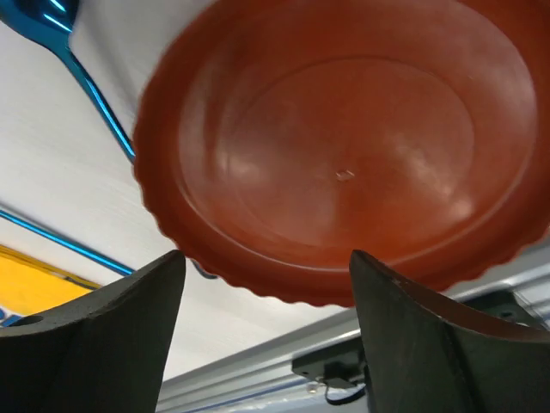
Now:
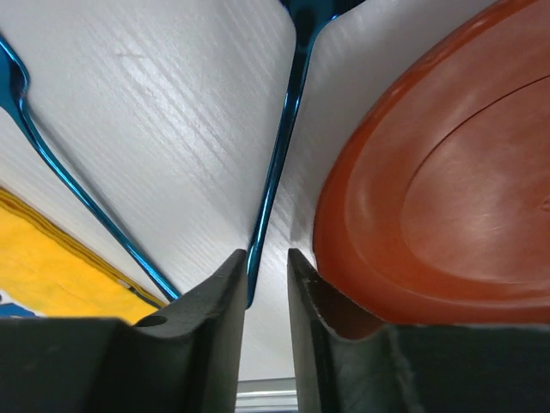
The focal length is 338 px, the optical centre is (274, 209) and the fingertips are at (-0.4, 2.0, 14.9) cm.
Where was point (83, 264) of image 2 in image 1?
[17, 264]
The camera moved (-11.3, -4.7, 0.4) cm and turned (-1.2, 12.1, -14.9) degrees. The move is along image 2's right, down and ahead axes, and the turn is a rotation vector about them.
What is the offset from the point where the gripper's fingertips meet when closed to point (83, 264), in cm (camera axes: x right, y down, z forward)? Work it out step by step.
Match in image 1: (17, 264)
Lens distortion: small
Without the rotation = (17, 264) rotated by (1.2, -12.1, 14.9) degrees = (-125, 175)
Parallax in x = -125 - 83 = -208 px
Pixels from centre = -125 - 274 = -399 px
Depth = (focal length * move right - pixels from centre * move ahead) / parallax = (338 * (-11.3) - (-399) * 0.4) / (-208) = (-3819.4 - (-159.6)) / (-208) = -3659.8 / (-208) = 17.6 cm
Right of the camera ~ -10.1 cm
Down from the camera ~ 2.9 cm
From the fingertips = (right, down, depth) - fingertips = (-10.1, 2.9, 17.6) - (-0.4, 2.0, 14.9) = (-9.7, 0.9, 2.7) cm
Between the fingers? no
